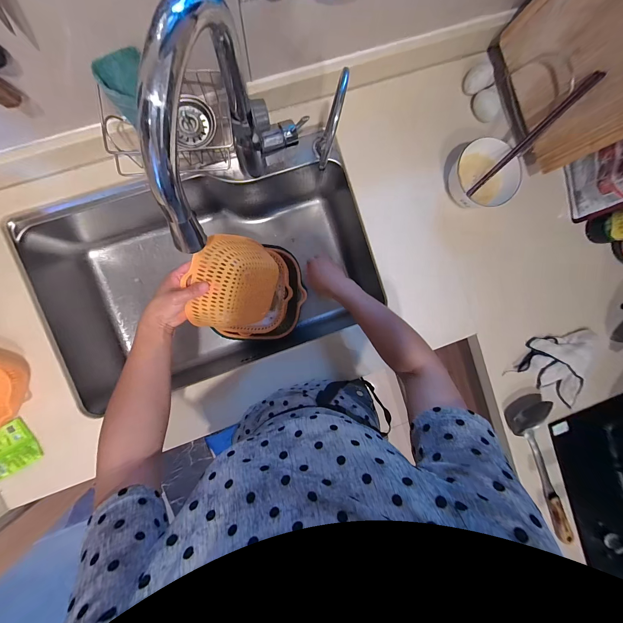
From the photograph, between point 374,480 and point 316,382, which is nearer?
point 374,480

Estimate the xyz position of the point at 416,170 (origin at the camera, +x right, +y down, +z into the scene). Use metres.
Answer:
(0.227, -0.304, 0.586)

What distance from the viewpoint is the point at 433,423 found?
308 mm

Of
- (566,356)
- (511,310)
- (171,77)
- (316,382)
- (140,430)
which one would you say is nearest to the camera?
(171,77)

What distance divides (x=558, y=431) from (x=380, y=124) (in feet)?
2.615

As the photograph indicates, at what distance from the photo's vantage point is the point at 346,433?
0.290 meters

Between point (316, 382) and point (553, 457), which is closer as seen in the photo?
point (316, 382)

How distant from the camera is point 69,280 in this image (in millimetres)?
641

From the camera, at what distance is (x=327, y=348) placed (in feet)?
1.970

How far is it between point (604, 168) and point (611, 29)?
230 mm

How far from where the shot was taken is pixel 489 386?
2.060ft

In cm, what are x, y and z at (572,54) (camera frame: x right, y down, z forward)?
(42.2, -41.5, 43.8)

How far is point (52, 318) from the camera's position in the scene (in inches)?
23.29

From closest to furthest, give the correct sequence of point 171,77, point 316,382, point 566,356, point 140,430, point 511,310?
point 171,77
point 140,430
point 316,382
point 566,356
point 511,310

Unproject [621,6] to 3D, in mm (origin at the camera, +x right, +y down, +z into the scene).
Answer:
(431, -424, 377)

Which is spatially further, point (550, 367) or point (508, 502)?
point (550, 367)

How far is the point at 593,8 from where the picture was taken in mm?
400

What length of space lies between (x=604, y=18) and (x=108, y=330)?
113.2cm

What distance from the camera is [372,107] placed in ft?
1.858

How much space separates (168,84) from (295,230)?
21.96 inches

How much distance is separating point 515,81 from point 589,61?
0.118 metres

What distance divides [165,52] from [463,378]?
2.854 feet

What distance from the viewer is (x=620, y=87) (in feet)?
1.319
